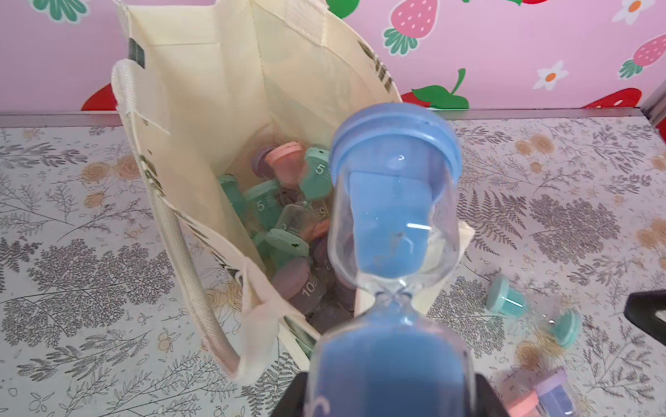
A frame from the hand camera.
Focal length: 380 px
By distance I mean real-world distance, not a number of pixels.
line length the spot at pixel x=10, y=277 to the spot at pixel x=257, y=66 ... 33 centimeters
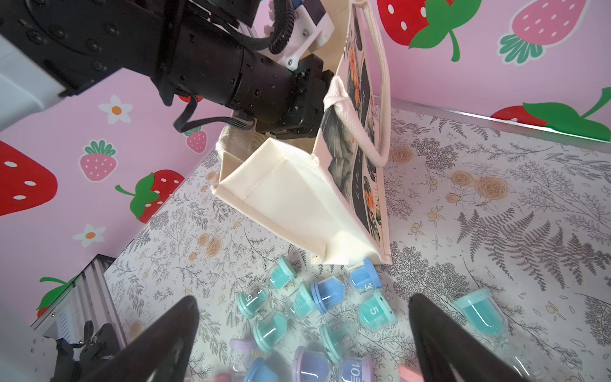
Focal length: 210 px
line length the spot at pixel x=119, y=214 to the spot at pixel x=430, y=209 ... 77 centimeters
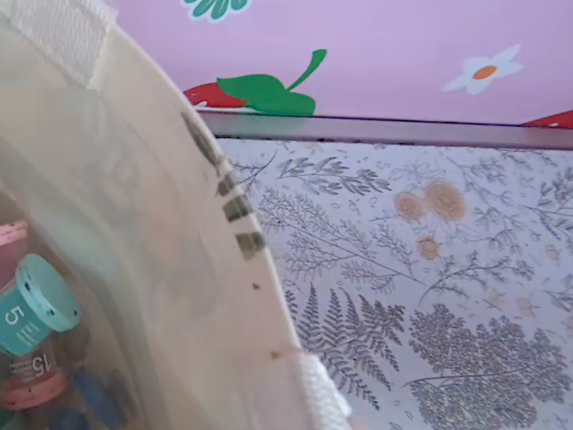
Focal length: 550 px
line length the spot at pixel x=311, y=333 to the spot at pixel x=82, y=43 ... 33 centimeters
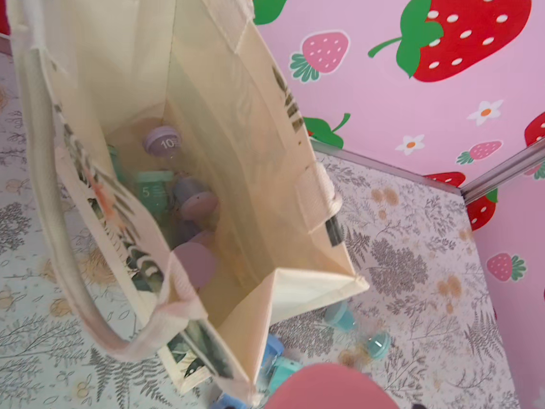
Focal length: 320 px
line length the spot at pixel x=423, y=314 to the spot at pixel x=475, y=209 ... 38 centimeters
